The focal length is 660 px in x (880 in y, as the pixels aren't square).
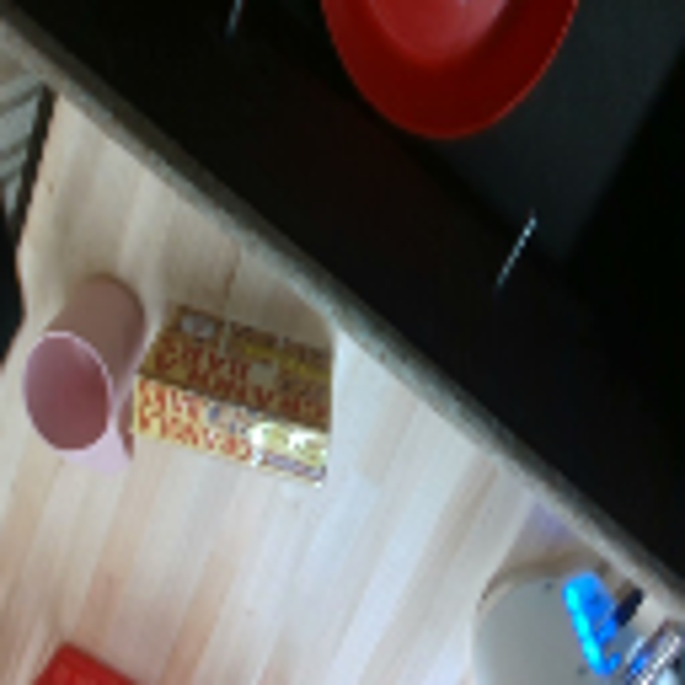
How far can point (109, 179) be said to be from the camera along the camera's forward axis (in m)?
0.519

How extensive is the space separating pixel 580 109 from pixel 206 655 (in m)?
0.527

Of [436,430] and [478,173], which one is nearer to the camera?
[478,173]

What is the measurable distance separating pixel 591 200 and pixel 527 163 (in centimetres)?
3.8

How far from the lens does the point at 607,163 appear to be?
0.341 meters

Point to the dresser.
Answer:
(404,227)

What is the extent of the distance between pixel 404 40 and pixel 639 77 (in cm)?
11.6

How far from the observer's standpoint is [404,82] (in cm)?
32.3

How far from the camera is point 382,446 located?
0.575 metres

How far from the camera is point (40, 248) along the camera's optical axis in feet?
1.772

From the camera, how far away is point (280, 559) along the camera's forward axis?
627mm

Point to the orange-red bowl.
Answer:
(452,50)

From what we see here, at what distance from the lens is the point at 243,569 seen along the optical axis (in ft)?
2.078

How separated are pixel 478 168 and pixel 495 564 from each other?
35.4cm

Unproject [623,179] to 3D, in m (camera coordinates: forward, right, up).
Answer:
(0.344, 0.145, 0.062)

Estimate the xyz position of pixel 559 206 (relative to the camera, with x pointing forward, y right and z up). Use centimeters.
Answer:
(35.0, 11.4, 5.3)

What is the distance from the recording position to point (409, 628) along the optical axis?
2.102 feet

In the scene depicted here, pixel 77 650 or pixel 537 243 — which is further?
pixel 77 650
